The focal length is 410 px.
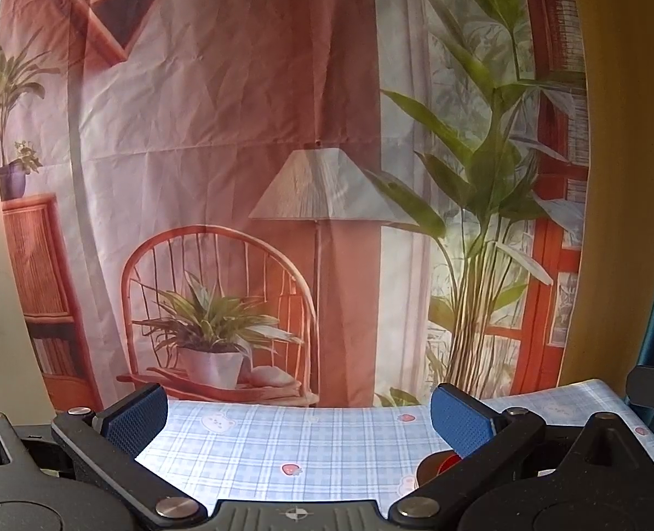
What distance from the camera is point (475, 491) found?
0.213 feet

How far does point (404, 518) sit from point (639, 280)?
83.1 centimetres

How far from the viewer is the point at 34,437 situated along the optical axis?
3.01 inches

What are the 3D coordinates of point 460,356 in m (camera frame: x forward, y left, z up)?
(0.703, -0.242, -0.159)

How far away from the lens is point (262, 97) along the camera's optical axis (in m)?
0.60

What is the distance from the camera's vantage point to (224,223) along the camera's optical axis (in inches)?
26.30

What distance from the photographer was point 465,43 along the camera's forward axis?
0.55 m

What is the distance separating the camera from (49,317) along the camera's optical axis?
0.76m

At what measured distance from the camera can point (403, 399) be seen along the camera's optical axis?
742mm

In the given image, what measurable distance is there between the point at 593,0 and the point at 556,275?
0.51 meters

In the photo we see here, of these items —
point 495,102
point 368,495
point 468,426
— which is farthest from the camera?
point 495,102

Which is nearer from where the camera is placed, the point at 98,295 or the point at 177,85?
the point at 177,85

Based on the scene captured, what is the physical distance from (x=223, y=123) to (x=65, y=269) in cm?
44.6

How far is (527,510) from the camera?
0.178 ft

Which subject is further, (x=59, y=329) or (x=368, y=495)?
(x=59, y=329)

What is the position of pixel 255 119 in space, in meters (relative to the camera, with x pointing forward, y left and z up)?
(0.612, 0.109, 0.230)

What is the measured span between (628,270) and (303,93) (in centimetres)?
66.3
